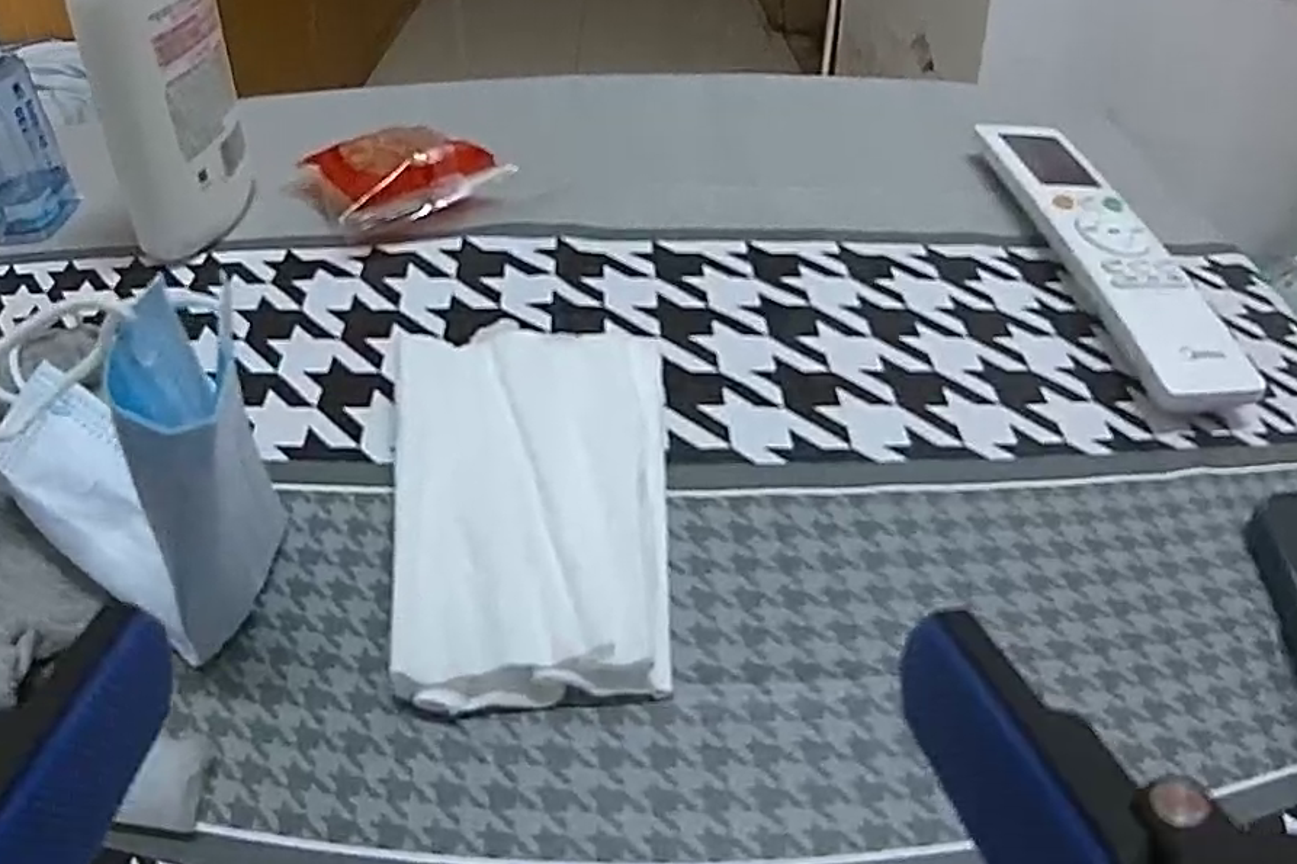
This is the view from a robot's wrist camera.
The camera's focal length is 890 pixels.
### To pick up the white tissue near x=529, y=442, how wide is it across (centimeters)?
6.6 centimeters.

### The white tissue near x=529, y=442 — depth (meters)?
0.234 meters.

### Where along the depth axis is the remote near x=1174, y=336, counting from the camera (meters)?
0.246 meters.

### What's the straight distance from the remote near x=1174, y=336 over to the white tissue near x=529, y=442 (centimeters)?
22.2 centimeters.

